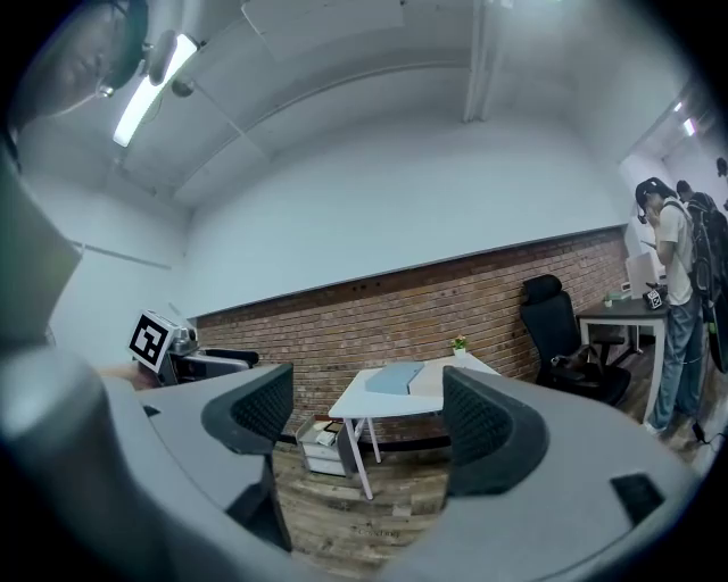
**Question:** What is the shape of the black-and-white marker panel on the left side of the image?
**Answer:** It is square.

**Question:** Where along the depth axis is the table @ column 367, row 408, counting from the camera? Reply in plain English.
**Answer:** The range from the camera to the table @ column 367, row 408 is 2.1ft.

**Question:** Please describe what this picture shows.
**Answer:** The picture shows a wide-angle view past gripper jaws of a room with a brick and white wall, desks, a black office chair and people standing at the right.

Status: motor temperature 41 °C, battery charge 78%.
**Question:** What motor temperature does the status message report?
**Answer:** 41 °C

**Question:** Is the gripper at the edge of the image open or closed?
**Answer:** It is open.

